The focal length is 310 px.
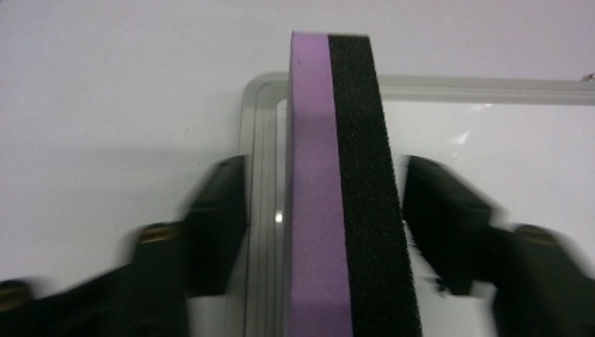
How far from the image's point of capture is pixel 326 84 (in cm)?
9.8

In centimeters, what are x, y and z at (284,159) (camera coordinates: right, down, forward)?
(-0.6, -0.4, 14.0)

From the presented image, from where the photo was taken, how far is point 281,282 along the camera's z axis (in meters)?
0.113

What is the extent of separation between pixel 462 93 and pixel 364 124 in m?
0.106

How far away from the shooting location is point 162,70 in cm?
17.7

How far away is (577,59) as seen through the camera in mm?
199

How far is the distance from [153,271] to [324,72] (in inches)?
3.02

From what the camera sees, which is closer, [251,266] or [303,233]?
[303,233]

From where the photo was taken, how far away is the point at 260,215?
0.126m

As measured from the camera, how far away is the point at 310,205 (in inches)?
3.04

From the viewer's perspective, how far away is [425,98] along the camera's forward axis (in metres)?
0.162

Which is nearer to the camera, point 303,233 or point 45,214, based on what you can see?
point 303,233

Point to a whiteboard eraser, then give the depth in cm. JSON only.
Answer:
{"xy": [347, 211], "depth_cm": 7.7}

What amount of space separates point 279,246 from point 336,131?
5.4 centimetres

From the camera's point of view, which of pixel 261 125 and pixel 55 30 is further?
pixel 55 30

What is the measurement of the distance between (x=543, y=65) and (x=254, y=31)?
0.188m

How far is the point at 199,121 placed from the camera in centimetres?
16.1

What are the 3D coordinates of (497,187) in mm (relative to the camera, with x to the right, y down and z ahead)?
(92, 9, 139)
